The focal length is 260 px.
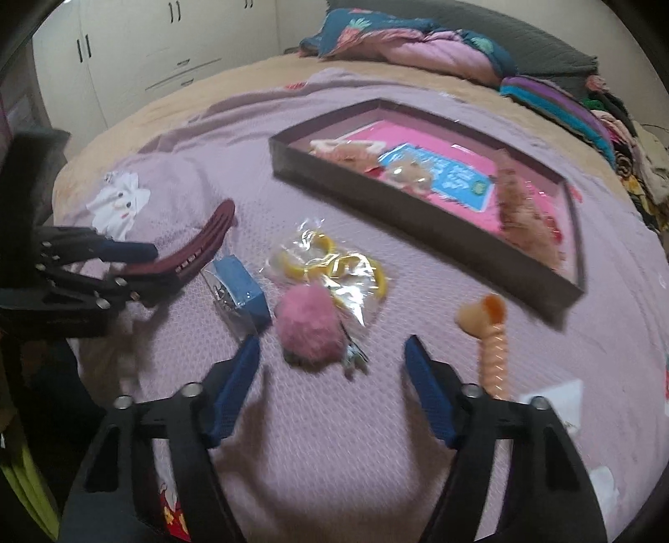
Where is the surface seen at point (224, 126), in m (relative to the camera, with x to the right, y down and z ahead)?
(-0.174, -0.240, 0.341)

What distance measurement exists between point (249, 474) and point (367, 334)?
10.4cm

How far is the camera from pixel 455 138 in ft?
0.978

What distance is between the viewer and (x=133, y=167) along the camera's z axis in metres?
0.283

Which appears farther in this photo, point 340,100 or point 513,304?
point 340,100

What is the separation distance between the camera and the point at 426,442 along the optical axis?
0.349ft

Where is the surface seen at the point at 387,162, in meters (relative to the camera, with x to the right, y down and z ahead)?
(0.060, -0.121, 0.255)

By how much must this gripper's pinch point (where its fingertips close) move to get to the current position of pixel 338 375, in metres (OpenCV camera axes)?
(0.002, 0.018, 0.002)

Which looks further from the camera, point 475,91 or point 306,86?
point 475,91

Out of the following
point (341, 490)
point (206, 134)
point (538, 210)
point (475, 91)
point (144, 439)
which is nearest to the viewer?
point (144, 439)

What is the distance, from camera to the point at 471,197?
22.3cm

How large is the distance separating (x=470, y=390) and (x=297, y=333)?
81mm

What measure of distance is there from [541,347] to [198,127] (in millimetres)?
513

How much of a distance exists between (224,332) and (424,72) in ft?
4.127

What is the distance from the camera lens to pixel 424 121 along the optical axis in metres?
0.312

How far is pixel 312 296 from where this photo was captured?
0.129m

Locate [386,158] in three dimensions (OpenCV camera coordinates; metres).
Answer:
(0.061, -0.130, 0.262)

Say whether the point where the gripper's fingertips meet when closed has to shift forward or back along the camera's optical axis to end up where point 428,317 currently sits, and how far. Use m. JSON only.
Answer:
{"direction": "forward", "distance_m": 0.020}

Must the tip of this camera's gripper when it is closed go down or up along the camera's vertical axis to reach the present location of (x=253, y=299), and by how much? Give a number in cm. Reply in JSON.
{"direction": "up", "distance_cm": 2.3}

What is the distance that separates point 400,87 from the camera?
466 mm

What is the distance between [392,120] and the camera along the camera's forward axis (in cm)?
33.8

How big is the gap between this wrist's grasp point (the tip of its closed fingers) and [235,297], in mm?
58

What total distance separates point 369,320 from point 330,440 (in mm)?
72

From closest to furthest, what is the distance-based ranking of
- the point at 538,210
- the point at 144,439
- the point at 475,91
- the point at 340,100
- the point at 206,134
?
the point at 144,439 < the point at 538,210 < the point at 206,134 < the point at 340,100 < the point at 475,91

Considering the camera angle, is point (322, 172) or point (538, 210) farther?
point (322, 172)

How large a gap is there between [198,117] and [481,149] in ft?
1.509

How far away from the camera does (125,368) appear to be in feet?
0.417
